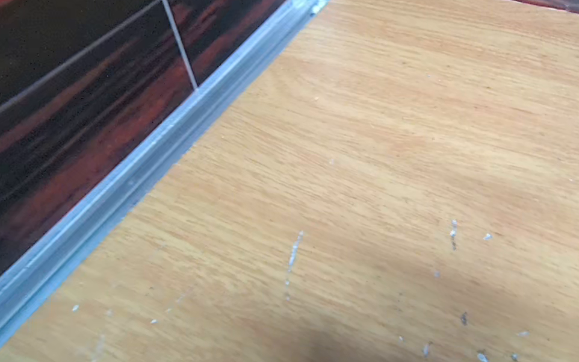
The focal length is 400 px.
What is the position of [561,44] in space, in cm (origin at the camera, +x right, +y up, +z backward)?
(22.1, 10.4, -29.3)

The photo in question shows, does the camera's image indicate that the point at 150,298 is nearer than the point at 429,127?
Yes

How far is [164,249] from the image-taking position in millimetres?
234

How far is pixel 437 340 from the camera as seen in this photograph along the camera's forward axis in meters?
0.17

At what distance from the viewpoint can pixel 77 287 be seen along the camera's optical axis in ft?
0.75

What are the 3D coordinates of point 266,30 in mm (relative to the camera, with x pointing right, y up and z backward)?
(-19, 145, -434)

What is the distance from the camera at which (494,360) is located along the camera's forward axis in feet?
0.53

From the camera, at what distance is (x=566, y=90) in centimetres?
26.0

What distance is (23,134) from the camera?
279mm

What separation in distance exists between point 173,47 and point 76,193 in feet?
0.41

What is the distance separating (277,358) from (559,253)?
14.8cm

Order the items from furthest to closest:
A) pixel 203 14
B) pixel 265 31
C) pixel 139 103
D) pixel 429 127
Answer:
1. pixel 265 31
2. pixel 203 14
3. pixel 139 103
4. pixel 429 127

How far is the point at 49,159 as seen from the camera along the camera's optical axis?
0.977ft

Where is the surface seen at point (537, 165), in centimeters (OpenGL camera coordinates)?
(15.2, 0.9, -22.3)

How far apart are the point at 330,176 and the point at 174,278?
0.10m

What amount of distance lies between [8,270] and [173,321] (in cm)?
14.9

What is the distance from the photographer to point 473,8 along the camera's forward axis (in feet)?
1.13

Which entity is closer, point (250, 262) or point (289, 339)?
point (289, 339)

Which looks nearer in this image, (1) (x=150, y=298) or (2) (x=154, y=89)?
(1) (x=150, y=298)

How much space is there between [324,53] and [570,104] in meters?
0.19

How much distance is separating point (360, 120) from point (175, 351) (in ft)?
0.55

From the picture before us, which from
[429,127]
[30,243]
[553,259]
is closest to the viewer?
[553,259]

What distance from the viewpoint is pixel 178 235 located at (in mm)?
237
